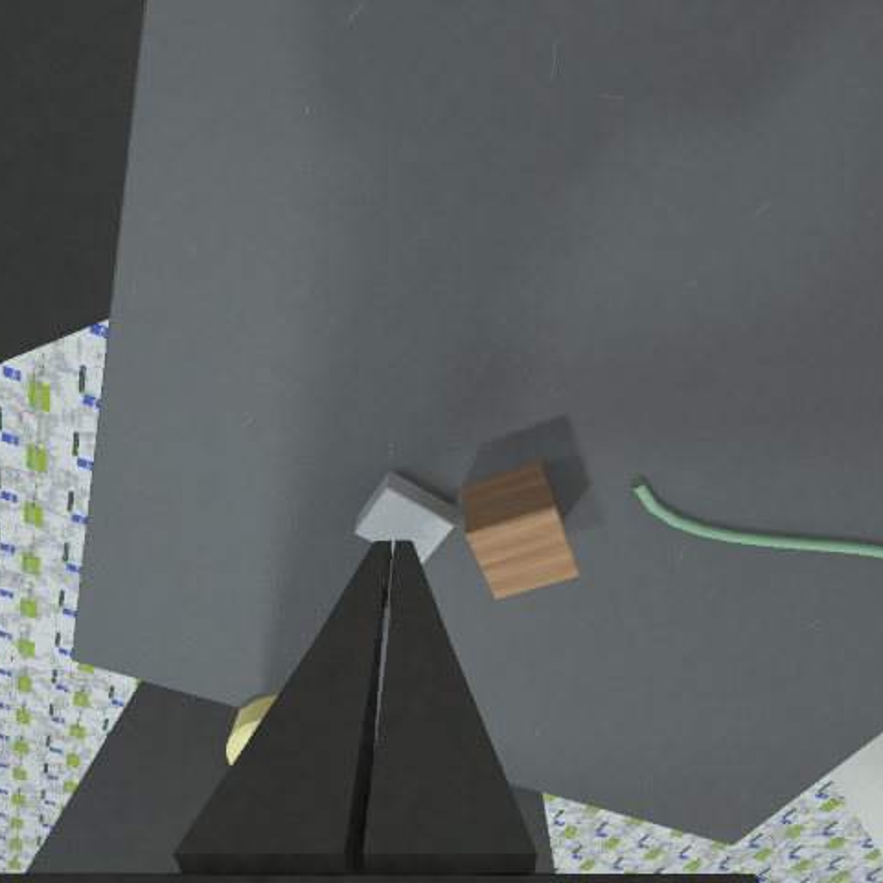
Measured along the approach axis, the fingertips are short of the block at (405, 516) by 2.7 inches.
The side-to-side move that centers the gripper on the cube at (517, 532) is 2.1 inches right.
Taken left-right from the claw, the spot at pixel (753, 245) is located 5.8 inches right.
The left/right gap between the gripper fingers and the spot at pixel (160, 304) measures 4.3 inches left.
